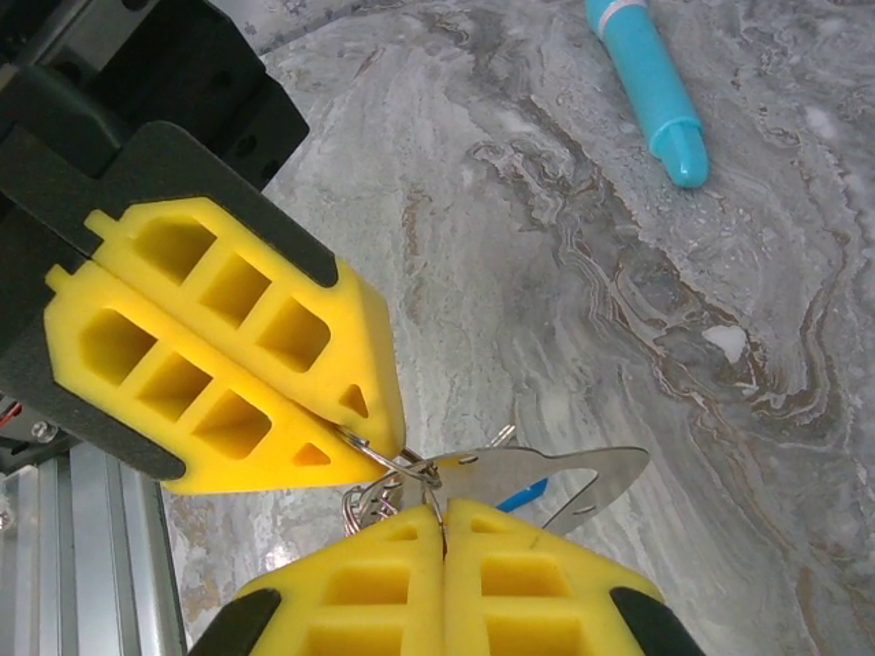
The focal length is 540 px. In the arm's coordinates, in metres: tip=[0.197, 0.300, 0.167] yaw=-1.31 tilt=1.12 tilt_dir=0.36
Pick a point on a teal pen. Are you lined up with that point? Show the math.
Teal pen: pixel (670, 122)
Spot straight below the gripper: (523, 647)
Gap right in the image ~ 0.121 m
Gap up in the image ~ 0.263 m
Image right, in the arm's axes = (cos(yaw), sin(yaw)) = (cos(-1.31), sin(-1.31)) = (0.258, -0.966)
Image up, in the arm's axes = (-sin(yaw), cos(yaw)) = (0.966, 0.258)
Move = gap right * image right + gap up * image up = 0.121 * (0.258, -0.966) + 0.263 * (0.966, 0.258) = (0.285, -0.049) m
Goal = tip + move = (0.197, 0.300) + (0.285, -0.049) = (0.482, 0.251) m
Length of the move = sqrt(0.285**2 + (-0.049)**2) = 0.289 m
Lined up (within 0.02 m)? 0.289 >= 0.02, so no
